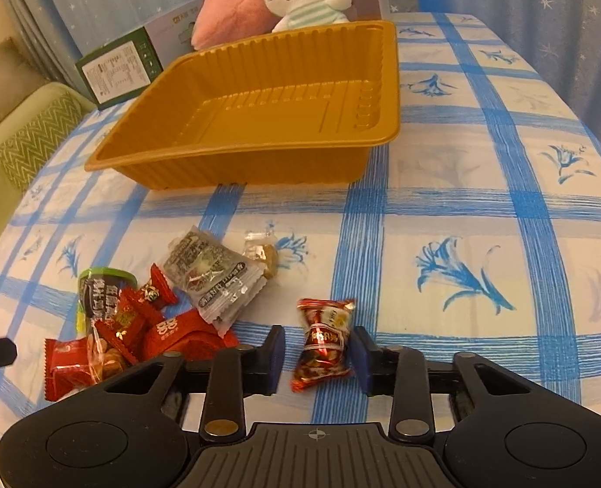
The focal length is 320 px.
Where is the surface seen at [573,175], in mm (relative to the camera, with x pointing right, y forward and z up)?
(222, 193, 59)

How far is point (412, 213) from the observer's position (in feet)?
0.694

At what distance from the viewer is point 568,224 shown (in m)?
0.172

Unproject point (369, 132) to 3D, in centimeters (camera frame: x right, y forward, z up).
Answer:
(3.9, 17.6, 6.4)

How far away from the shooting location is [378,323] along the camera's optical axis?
0.568ft

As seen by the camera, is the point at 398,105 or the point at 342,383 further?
the point at 398,105

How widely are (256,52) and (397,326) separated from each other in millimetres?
326

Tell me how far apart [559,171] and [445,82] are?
0.165 meters

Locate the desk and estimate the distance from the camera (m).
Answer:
[469, 198], 0.207 m

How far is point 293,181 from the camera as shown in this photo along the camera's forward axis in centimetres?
25.1

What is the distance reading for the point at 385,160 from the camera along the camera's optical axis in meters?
0.249

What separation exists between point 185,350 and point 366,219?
0.142 meters

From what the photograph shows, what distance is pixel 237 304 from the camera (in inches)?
7.01

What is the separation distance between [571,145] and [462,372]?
10.91 inches

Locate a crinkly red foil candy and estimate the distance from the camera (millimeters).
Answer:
(325,341), 154 millimeters

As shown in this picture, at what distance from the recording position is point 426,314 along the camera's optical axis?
168 mm

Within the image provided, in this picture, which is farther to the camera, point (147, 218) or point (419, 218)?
point (147, 218)

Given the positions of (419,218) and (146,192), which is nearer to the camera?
(419,218)

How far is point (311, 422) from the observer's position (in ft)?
0.487
